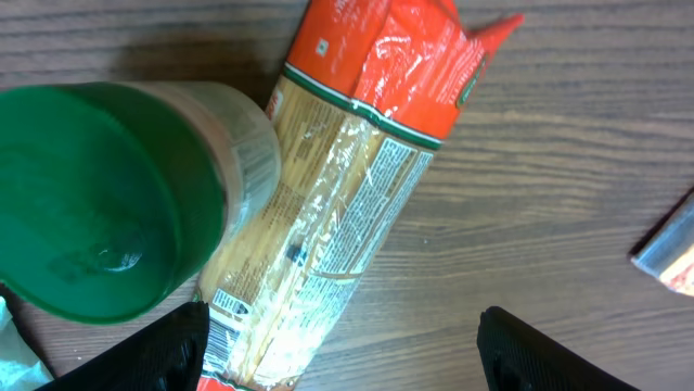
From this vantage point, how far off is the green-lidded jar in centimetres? About 8.3 cm.
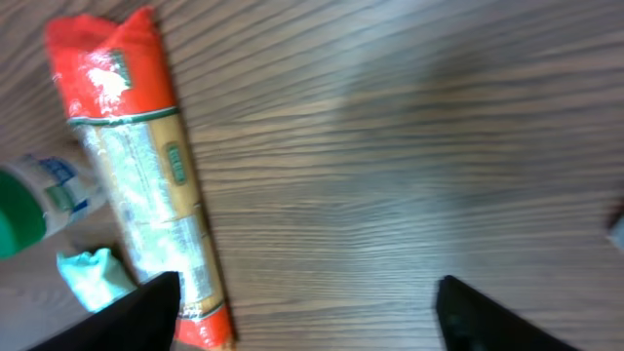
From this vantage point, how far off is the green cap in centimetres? About 22.3 cm.
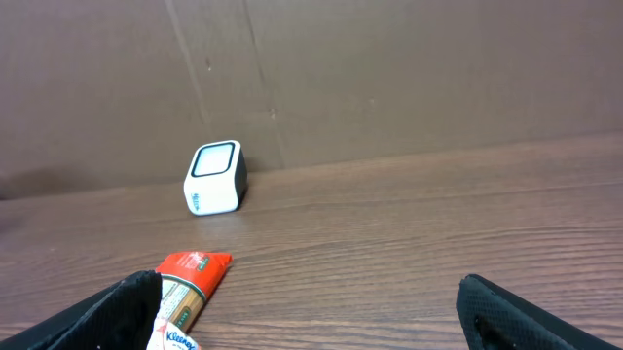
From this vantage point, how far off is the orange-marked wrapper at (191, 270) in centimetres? About 35.7 cm.
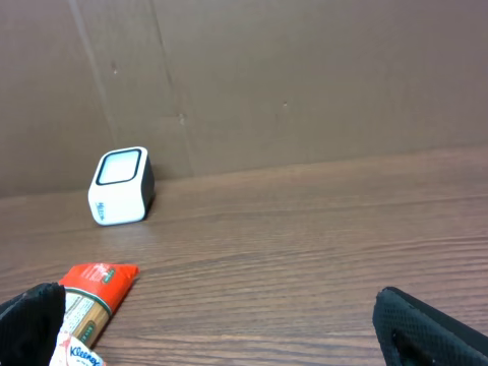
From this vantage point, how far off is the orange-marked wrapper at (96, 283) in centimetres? About 35.7 cm.
